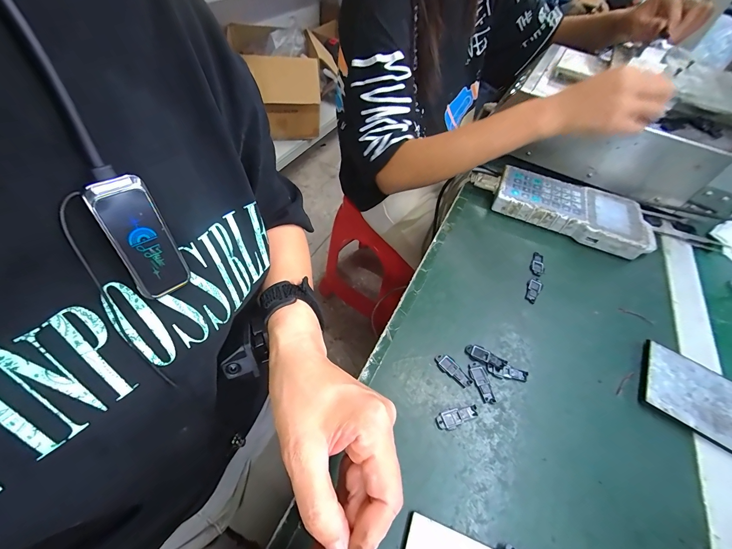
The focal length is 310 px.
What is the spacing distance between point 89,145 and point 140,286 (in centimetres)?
7.2

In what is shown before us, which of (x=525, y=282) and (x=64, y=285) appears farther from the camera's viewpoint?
(x=525, y=282)

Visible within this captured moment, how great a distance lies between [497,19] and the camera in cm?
65.6

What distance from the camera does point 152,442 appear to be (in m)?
0.205

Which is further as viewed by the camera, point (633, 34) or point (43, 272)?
point (633, 34)

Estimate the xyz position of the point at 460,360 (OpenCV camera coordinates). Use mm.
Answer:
(96, 87, 316)

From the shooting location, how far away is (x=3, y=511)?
14.4cm

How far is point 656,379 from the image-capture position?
31.4 cm

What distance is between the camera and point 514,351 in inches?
12.95

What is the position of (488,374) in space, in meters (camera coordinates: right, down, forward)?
(0.123, 0.100, 0.310)

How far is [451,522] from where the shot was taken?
23.5 cm

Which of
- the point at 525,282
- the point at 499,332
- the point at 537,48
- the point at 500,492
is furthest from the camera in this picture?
the point at 537,48

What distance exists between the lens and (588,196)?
45.9 centimetres

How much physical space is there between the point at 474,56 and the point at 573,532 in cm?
82.9

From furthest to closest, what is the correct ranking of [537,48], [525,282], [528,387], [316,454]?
[537,48] > [525,282] > [528,387] > [316,454]

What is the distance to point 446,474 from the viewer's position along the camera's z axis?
25.6cm

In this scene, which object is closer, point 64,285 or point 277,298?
point 64,285

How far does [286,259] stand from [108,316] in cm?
16.5

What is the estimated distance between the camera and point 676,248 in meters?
0.456

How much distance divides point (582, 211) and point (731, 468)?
31.0 centimetres

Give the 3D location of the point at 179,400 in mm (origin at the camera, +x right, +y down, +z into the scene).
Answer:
(-127, 86, 211)

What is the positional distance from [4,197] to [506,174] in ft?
1.721

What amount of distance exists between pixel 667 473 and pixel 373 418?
0.937 feet
